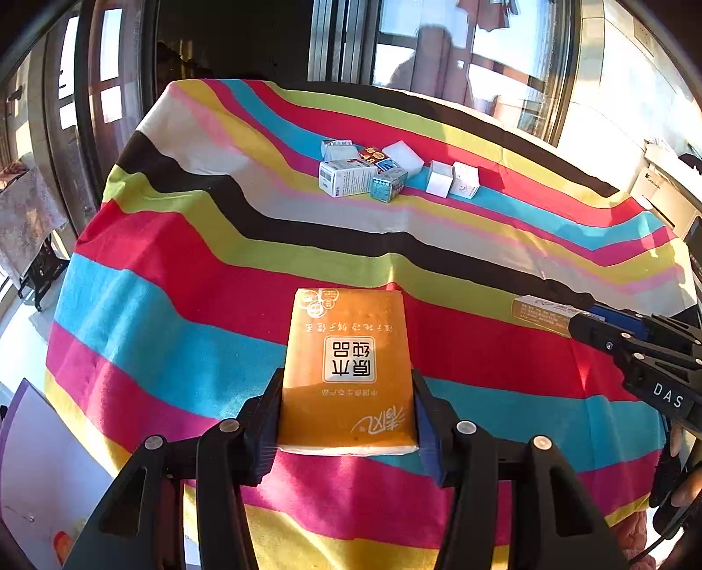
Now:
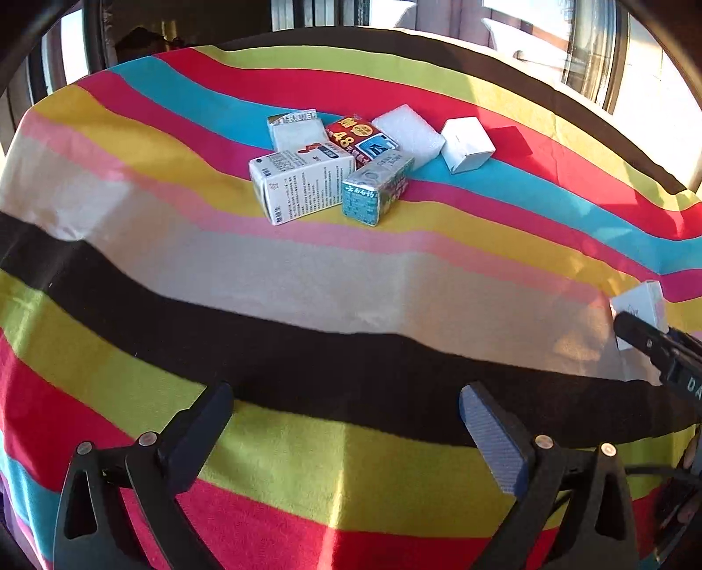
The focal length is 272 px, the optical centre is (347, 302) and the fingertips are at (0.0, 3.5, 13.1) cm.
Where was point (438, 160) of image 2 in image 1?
[420, 174]
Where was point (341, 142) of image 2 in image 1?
[367, 160]
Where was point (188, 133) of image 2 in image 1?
[273, 140]
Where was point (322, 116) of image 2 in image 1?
[354, 145]
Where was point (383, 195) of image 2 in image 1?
[393, 186]
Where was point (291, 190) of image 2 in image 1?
[346, 179]
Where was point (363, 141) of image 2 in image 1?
[379, 162]
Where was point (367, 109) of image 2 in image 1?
[378, 143]
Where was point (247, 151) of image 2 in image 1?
[308, 160]
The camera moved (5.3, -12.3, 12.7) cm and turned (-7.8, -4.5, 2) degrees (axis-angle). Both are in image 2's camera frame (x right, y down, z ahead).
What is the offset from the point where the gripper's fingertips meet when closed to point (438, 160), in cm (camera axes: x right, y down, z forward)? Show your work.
Same point in image 1: (420, 174)
Lens distortion: too large to triangulate
Estimated depth ≈ 23.0 cm
Right of the camera ≈ 8.9 cm
Down from the camera ≈ -14.0 cm
Offset = (right, down, depth) − fingertips = (8.9, -14.0, 23.0) − (0.0, 3.5, 13.1) = (8.9, -17.5, 9.9) cm
Is that point where the fingertips would close? no
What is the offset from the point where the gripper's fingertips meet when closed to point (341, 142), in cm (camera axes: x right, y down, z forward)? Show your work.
Same point in image 1: (367, 160)
Lens distortion: too large to triangulate
Estimated depth ≈ 19.9 cm
Right of the camera ≈ -0.5 cm
Down from the camera ≈ -13.4 cm
Offset = (right, down, depth) − fingertips = (-0.5, -13.4, 19.9) − (0.0, 3.5, 13.1) = (-0.5, -16.9, 6.8) cm
Is that point where the fingertips would close? no
